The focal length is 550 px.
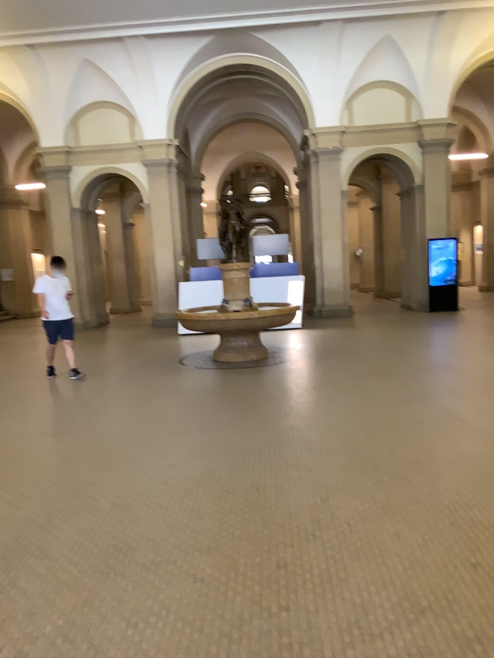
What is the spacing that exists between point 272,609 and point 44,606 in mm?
1015

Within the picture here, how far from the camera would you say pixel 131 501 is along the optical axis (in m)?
3.44

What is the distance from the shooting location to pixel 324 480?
11.8ft

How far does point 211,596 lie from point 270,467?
1.51 m

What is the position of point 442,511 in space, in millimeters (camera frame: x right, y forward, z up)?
(1088, 3062, -1032)

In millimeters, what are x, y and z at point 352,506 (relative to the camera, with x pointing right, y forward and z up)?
(609, 3193, -1046)

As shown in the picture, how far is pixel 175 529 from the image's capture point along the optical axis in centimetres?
304

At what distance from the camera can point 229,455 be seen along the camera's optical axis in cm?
416

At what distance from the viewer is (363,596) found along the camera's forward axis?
235 cm

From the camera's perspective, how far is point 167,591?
2463 mm

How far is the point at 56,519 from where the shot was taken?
10.7ft

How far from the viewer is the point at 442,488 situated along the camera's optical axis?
3.36 metres

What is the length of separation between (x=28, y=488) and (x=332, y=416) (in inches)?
101

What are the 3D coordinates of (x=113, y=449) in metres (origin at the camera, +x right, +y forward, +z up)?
(-1.08, 4.41, -0.99)

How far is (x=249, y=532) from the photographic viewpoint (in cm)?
296
